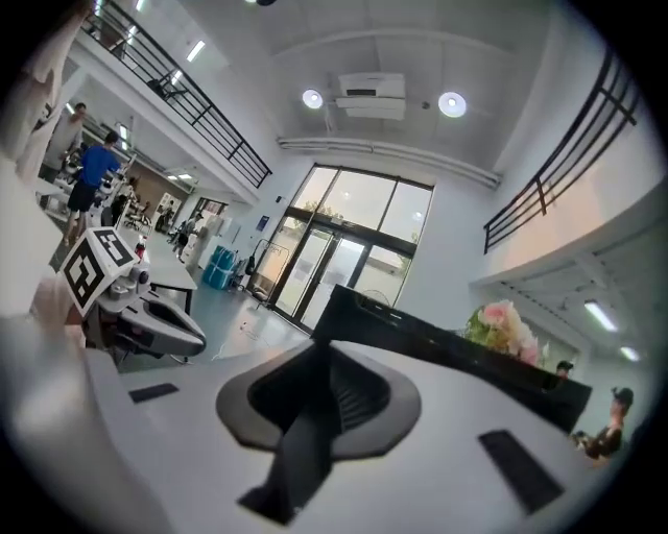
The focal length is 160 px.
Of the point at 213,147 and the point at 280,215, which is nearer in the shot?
the point at 213,147

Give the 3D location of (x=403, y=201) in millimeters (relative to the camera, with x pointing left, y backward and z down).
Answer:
(-1911, -3531, -1558)

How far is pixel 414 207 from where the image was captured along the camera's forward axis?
11.197ft

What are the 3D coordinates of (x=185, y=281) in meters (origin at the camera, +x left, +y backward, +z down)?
(1.173, -1.050, 0.139)

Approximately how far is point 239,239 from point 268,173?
7.806ft

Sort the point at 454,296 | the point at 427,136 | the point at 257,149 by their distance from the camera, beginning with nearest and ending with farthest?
the point at 454,296
the point at 427,136
the point at 257,149

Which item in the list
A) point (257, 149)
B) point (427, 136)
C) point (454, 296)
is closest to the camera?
point (454, 296)

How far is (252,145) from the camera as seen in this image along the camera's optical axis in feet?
11.933

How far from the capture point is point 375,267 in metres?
3.338

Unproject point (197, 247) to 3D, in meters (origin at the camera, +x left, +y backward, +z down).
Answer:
(4.038, -4.143, -0.528)

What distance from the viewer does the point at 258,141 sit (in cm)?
374.4

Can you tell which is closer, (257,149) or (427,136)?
(427,136)

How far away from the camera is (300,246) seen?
12.913ft

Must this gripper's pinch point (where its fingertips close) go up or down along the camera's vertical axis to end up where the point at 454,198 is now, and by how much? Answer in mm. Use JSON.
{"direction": "up", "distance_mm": 1583}

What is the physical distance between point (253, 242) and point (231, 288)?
1.355 meters

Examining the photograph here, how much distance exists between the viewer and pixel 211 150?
101.21 inches

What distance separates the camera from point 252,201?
4.326 m

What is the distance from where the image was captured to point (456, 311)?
7.853 ft

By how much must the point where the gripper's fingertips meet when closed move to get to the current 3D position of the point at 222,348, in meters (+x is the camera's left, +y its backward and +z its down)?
(1.224, -1.442, 0.955)

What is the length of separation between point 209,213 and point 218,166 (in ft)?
11.277

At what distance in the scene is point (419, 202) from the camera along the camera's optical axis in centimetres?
340.8

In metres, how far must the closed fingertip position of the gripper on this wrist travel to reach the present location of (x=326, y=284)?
3.451

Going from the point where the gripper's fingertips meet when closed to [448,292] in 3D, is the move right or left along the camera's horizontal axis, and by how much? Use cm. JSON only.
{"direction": "right", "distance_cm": 232.5}

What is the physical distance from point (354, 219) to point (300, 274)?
1894mm

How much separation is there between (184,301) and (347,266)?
311.9cm

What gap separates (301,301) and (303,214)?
2.310 meters

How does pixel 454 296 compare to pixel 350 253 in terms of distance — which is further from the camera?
pixel 350 253
